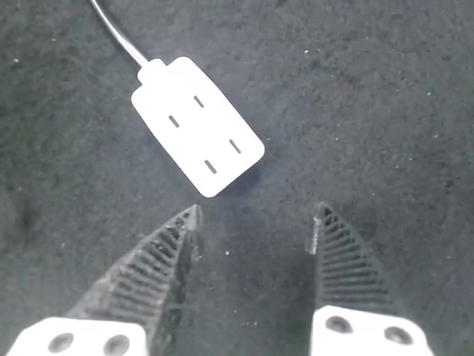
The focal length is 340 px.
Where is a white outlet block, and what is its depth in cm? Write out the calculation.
Pixel: (198, 126)
Edge pixels: (137, 110), (195, 63)
Apparent span = √((195 − 137)² + (110 − 63)²) = 75 px
Real span ≈ 2.8 cm
Distance = focal length × real span ÷ apparent span = 340 × 2.8 ÷ 75 = 12.7 cm
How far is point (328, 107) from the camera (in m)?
0.147
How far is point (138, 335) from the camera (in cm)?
7.3
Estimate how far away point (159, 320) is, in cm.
8.2
